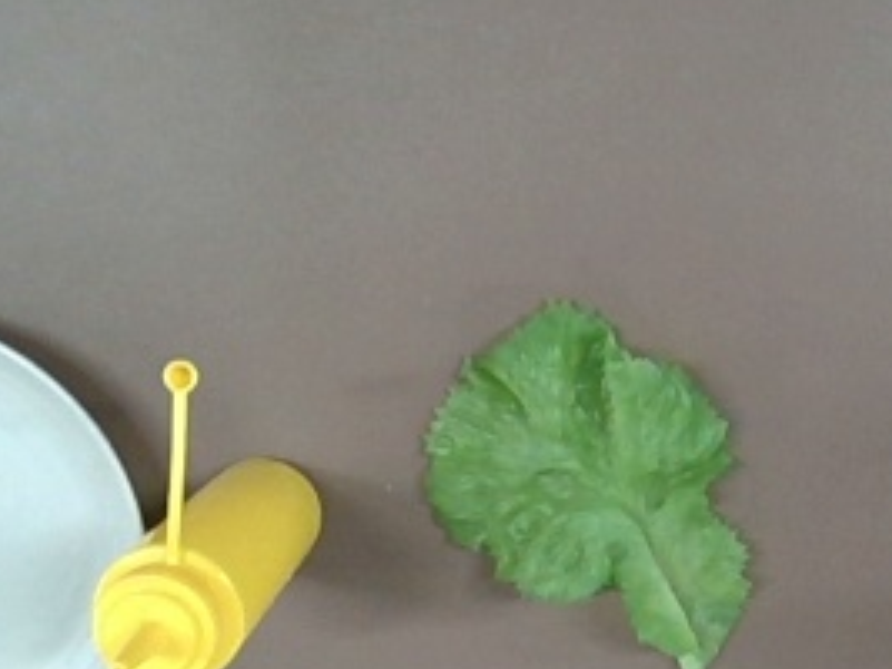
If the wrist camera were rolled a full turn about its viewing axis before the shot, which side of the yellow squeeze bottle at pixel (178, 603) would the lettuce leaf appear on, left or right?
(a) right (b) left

a

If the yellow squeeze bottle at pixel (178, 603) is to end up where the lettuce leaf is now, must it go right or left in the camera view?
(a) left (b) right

b

